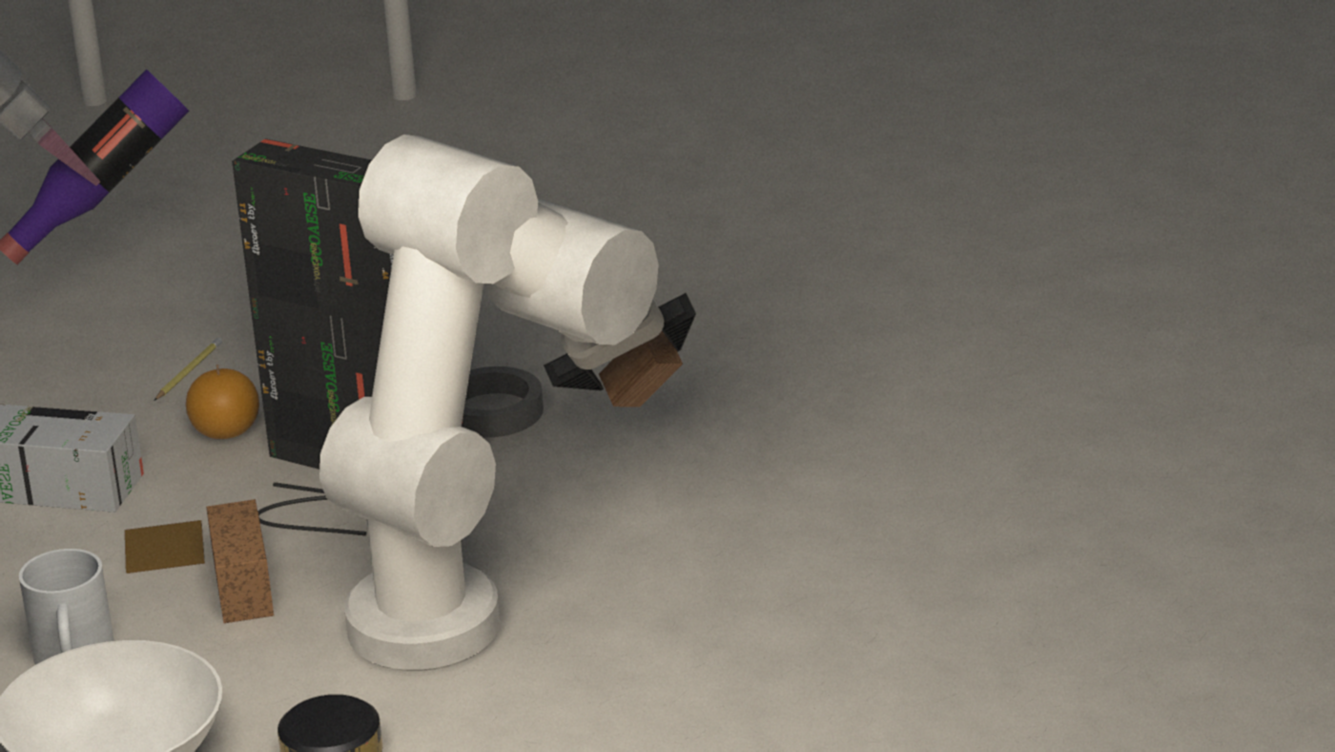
How far off is the spot at pixel (391, 142) from whoever took this picture, in meters?
2.71 m.

How far off is the bottle at pixel (103, 158) from whoever took this picture, in meters?
3.20 m.

How far off is the mug at pixel (65, 602) from whoever took this picture, in meters?
2.77 m.

How far off is the spot at pixel (133, 731) from whoever took this picture, in meters?
2.72 m.

How far off is the tile at pixel (164, 547) from whoever took this picture, in meters?
2.98 m.

How far off is the spot at pixel (1004, 424) from whoever took this picture, in meters?
3.10 m.

Determine whether the spot at pixel (135, 273) is positioned farther from the camera than the spot at pixel (124, 526). (yes/no)
Yes.

